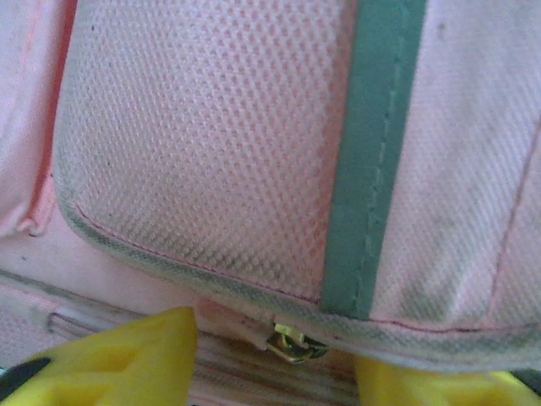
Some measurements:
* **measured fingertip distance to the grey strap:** 2.2 inches
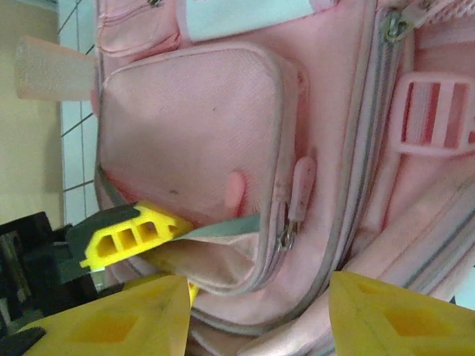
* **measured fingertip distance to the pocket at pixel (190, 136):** 5.4 inches
